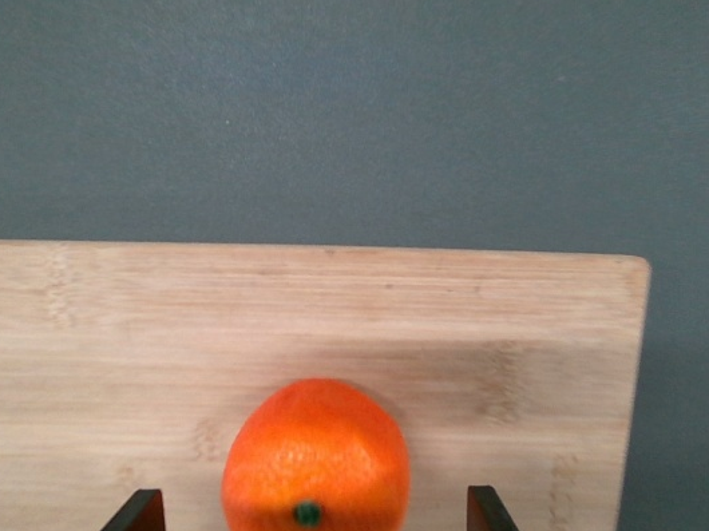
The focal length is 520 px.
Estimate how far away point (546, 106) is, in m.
0.21
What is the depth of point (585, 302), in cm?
20.8
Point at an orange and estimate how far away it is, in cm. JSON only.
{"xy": [316, 467], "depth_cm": 17.0}
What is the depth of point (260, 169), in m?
0.21
